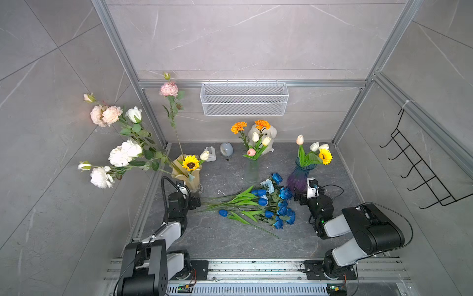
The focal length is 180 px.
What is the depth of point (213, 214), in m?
0.908
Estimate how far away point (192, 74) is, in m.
0.913
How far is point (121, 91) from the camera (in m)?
0.845
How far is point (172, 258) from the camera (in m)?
0.586
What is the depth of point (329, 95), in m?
1.017
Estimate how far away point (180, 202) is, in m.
0.711
